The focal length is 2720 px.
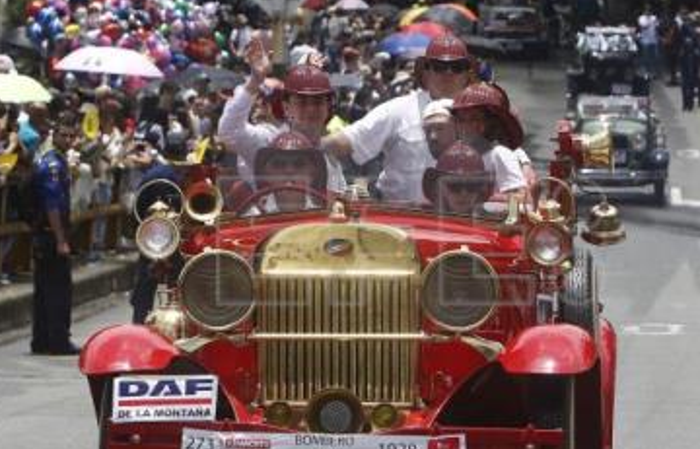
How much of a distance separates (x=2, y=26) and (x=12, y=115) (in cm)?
3244

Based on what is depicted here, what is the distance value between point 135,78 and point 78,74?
1156 millimetres

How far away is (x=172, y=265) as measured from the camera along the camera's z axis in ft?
40.1

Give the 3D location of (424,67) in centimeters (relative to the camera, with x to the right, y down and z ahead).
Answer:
(37, -78, 1340)

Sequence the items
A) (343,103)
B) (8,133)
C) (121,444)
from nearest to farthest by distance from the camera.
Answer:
1. (121,444)
2. (8,133)
3. (343,103)

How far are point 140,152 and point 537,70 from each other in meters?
41.2

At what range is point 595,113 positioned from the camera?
144 ft

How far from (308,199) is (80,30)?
3048 centimetres

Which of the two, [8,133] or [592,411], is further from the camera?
[8,133]

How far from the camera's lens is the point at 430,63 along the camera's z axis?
13.3m

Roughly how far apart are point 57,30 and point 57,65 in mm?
5654

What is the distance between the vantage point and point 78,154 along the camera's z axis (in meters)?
28.2

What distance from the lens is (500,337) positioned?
36.1ft

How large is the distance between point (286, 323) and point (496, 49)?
60777 millimetres

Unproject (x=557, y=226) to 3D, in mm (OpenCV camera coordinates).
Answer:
(847, 8, 11108)

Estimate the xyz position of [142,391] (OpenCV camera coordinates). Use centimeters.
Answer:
(-79, 64, 1044)

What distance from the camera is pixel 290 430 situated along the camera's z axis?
1040 cm

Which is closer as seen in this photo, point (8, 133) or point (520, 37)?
point (8, 133)

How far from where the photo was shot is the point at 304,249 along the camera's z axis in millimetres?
10921

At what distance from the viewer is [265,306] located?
35.4 feet

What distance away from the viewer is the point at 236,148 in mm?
12800

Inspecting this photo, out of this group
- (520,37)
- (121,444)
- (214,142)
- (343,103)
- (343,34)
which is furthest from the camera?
(520,37)

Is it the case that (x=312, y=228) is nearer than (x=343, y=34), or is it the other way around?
(x=312, y=228)
